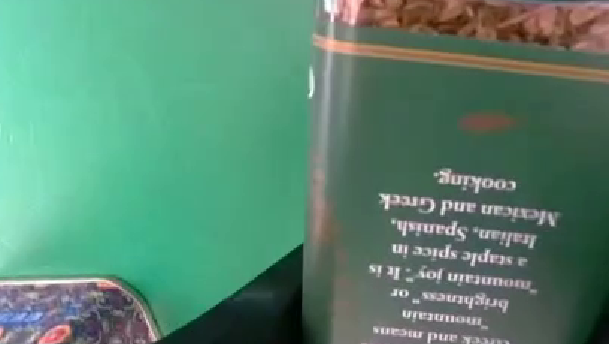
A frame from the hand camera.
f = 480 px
> Is the dark green oregano tin located at (481, 210) located more distant from the camera compared to the surface at (129, 308)?
No.
> Give a pixel on a patterned tin, and its distance along the optical axis in cm.
(35, 316), 14.3cm
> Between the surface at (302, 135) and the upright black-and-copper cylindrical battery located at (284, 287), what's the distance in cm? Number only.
No upright black-and-copper cylindrical battery in this image.
